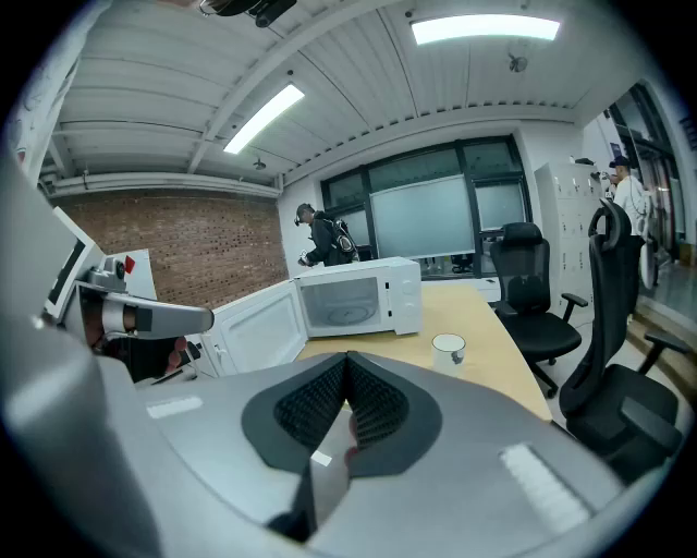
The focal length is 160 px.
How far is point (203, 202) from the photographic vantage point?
205.1 centimetres

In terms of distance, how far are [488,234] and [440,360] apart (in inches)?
102.10

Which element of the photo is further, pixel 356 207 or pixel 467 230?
pixel 356 207

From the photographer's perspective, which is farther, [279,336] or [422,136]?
[422,136]

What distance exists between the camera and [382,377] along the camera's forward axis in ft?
0.25

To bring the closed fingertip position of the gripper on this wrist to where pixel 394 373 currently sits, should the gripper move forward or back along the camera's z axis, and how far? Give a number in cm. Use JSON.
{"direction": "back", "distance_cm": 2.6}

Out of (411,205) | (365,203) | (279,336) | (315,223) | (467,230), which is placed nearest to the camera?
(279,336)

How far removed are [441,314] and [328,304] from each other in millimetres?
536

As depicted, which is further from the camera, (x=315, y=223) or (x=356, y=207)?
(x=356, y=207)

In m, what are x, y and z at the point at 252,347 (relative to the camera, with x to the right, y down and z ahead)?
(-0.239, 0.173, 0.351)

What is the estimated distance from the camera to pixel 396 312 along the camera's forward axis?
1.770ft

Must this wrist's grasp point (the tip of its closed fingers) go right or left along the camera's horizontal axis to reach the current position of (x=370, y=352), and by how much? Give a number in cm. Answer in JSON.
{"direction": "right", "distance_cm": 7.3}

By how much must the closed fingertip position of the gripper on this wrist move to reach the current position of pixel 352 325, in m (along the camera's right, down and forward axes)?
(0.016, 0.130, 0.495)

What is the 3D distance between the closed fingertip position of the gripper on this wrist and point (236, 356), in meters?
0.33

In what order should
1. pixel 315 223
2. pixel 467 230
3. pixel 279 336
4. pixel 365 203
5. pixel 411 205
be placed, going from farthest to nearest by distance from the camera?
pixel 365 203, pixel 411 205, pixel 467 230, pixel 315 223, pixel 279 336

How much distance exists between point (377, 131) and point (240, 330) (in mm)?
3007

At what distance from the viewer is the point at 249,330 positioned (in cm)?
35.5

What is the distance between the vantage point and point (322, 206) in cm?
312.7

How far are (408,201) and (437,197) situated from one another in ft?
1.48

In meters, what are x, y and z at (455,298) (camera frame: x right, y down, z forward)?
(0.556, 0.114, 0.774)

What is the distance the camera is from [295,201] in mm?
3139

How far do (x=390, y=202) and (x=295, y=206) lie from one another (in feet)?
6.25

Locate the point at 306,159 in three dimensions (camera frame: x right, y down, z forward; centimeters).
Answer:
(-81.0, -218.8, 265.6)

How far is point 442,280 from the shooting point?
245.5 cm

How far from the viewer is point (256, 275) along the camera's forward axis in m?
3.03

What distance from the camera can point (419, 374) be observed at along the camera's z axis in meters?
0.08

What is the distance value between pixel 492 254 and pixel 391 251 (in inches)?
71.49
